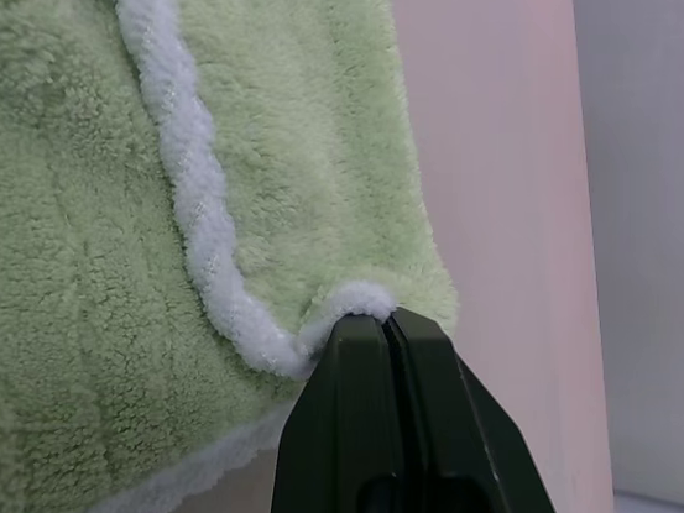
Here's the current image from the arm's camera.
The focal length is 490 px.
Which is closest to the camera between the point at 63,375 and the point at 255,120?
Answer:
The point at 63,375.
the depth at the point at 319,323?
Answer:
8.6 centimeters.
Please estimate how far the point at 212,105 lies from the point at 113,233.
Answer:
2.5 centimeters.
How far off is the point at 57,288 from whoever took this picture?
Answer:
6.1 centimeters.
what depth is the point at 212,105 at
Answer:
7.7 centimeters.
